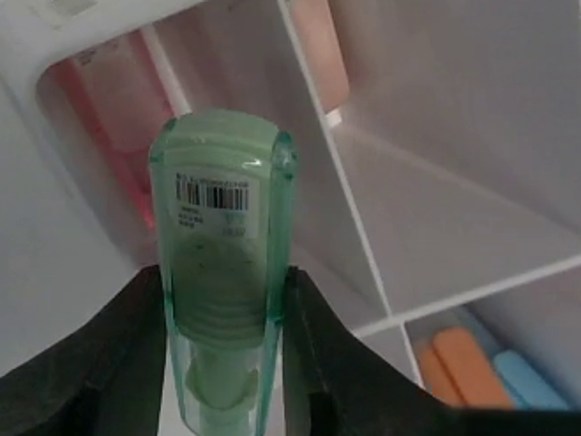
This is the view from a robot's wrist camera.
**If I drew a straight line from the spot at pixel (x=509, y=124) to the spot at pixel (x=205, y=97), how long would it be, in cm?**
Straight line: 8.3 cm.

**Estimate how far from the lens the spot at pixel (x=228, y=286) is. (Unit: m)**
Roughly 0.136 m from the viewpoint.

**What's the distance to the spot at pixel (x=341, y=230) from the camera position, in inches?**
Depth: 6.5 in.

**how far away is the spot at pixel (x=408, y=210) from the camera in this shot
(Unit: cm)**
20.3 cm.

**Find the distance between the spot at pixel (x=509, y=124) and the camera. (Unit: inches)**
I'd say 6.9 in.

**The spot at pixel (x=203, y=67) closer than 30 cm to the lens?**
yes

